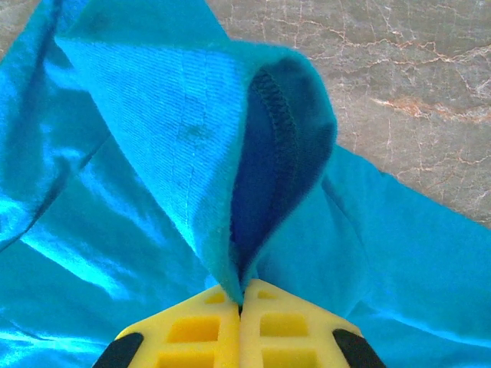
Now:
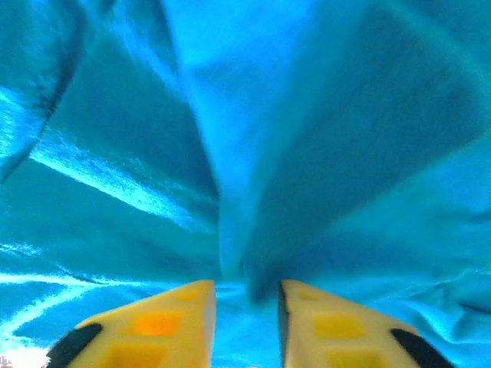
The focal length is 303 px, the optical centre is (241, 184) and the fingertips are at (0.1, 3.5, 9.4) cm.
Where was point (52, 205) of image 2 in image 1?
[24, 276]
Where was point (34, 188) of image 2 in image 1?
[13, 262]
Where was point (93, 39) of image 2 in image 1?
[72, 179]
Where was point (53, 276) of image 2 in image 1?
[6, 332]
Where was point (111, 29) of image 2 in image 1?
[82, 175]
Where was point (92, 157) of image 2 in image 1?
[58, 240]
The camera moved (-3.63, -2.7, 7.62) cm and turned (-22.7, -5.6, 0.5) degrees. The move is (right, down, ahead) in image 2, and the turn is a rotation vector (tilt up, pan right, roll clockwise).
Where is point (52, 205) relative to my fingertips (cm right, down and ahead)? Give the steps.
In image 1: (24, 276)
Lens distortion: small
Corrected for the turn = (24, 276) rotated by (22.7, 5.6, -0.5) degrees = (73, 153)
Disparity in y = 153 − 205 = -52 px
Pixels from centre = 153 − 184 = -31 px
Depth = (focal length × move down − pixels from centre × move ahead) / disparity = (303 × (-2.7) − (-31) × 7.62) / (-52) = (-818.1 − (-236.22)) / (-52) = -581.88 / (-52) = 11.2 cm
Right of the camera = (x − centre x) × depth / focal length = (52 − 241) × 11.2 / 303 = -7.0 cm
Down from the camera = (y − centre y) × depth / focal length = (205 − 184) × 11.2 / 303 = 0.8 cm
From the fingertips = (right, down, depth) − fingertips = (-7.0, 0.8, 11.2) − (0.1, 3.5, 9.4) = (-7.1, -2.7, 1.8) cm
If I closed now, would that point be between the fingertips? no
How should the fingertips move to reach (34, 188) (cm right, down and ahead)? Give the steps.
In image 1: (13, 262)
Lens distortion: small
Corrected for the turn = (13, 262) rotated by (22.7, 5.6, -0.5) degrees = (61, 141)
Disparity in y = 141 − 188 = -47 px
Pixels from centre = 141 − 184 = -43 px
Depth = (focal length × move down − pixels from centre × move ahead) / disparity = (303 × (-2.7) − (-43) × 7.62) / (-47) = (-818.1 − (-327.66)) / (-47) = -490.44 / (-47) = 10.4 cm
Right of the camera = (x − centre x) × depth / focal length = (34 − 241) × 10.4 / 303 = -7.1 cm
Down from the camera = (y − centre y) × depth / focal length = (188 − 184) × 10.4 / 303 = 0.1 cm
From the fingertips = (right, down, depth) − fingertips = (-7.1, 0.1, 10.4) − (0.1, 3.5, 9.4) = (-7.2, -3.4, 1.0) cm
If I closed now, would that point be between the fingertips? no
